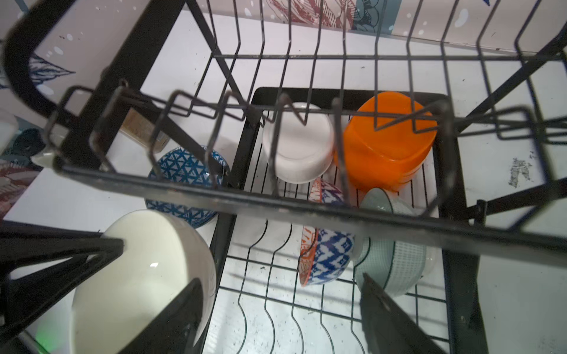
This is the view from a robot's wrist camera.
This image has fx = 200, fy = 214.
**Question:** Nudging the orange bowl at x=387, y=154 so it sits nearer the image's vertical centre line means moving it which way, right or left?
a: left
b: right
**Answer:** a: left

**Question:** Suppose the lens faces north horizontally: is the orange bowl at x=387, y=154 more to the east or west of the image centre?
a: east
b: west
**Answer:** a: east

